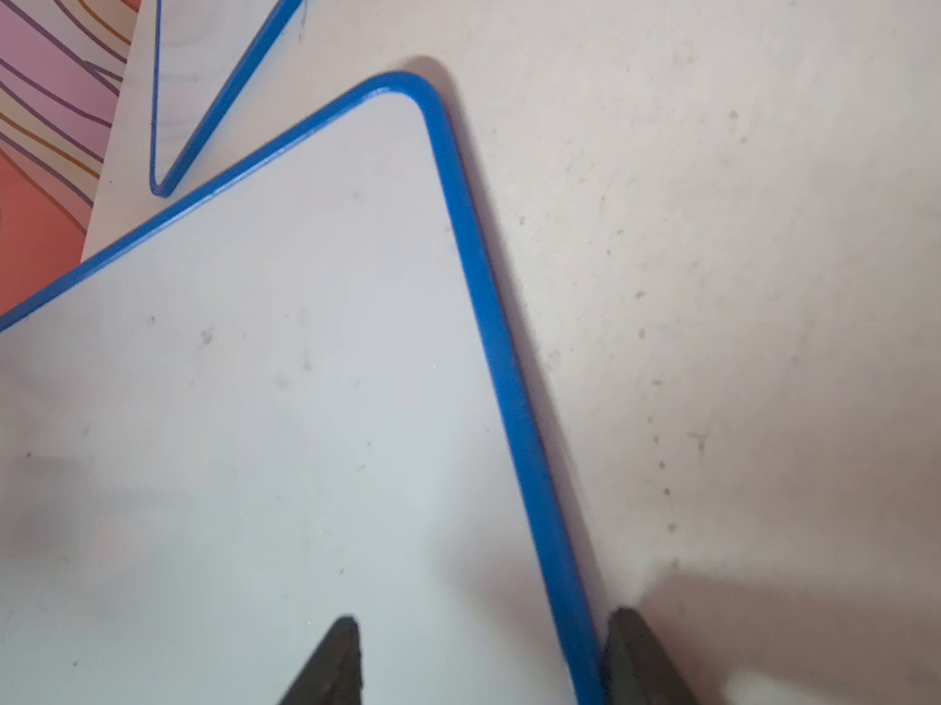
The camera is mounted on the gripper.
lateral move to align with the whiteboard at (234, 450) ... left by 8 cm
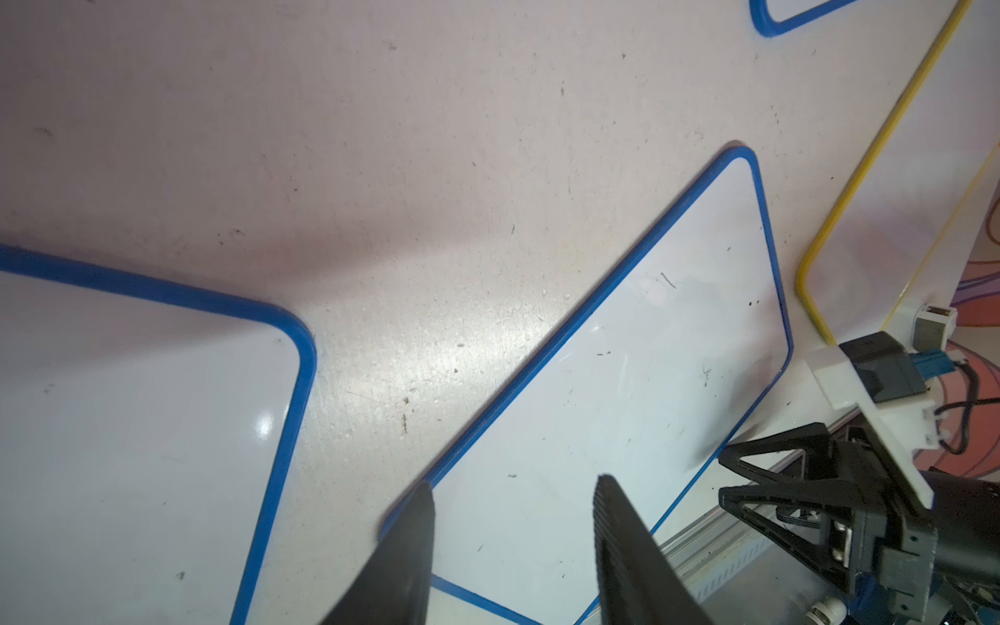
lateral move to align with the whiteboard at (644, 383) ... right by 9 cm
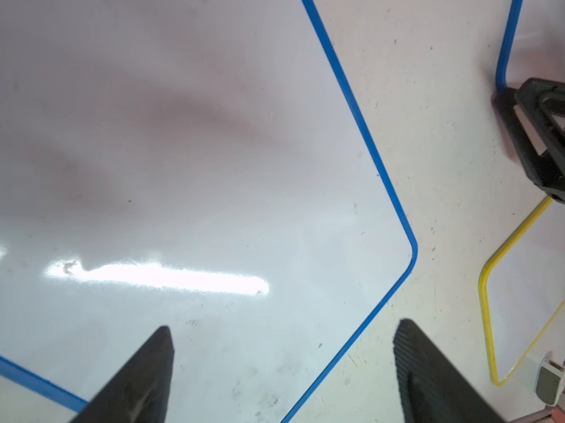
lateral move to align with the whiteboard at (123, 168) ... left by 7 cm
